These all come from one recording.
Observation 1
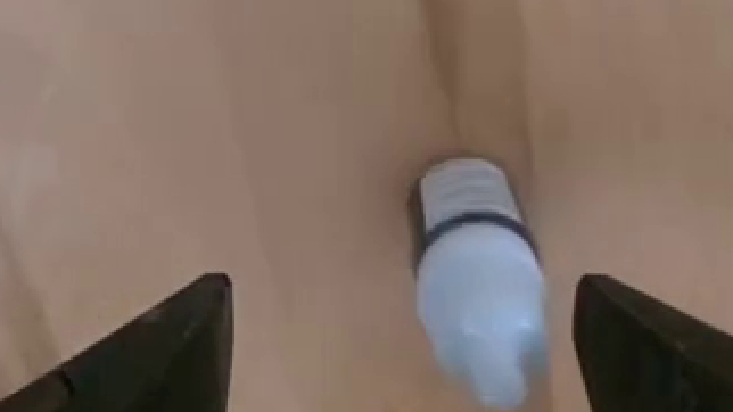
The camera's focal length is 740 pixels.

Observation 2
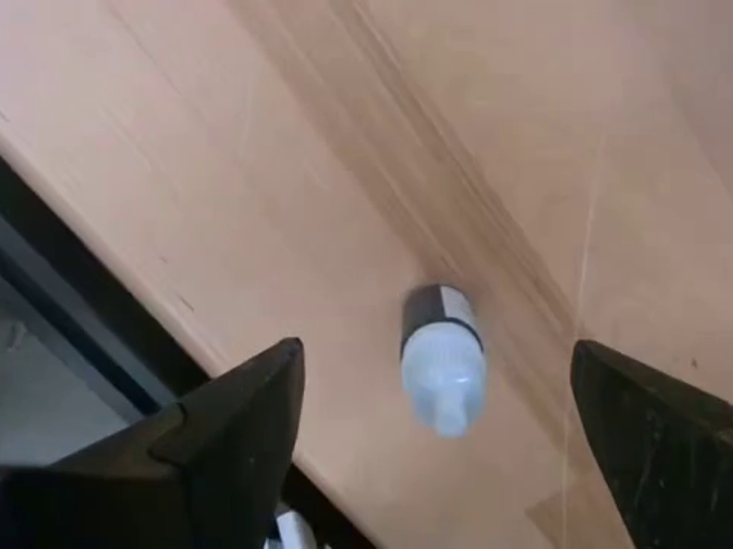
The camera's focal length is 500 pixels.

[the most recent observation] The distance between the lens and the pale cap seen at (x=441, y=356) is 0.092 m.
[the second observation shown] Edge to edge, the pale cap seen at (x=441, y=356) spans 0.015 m.
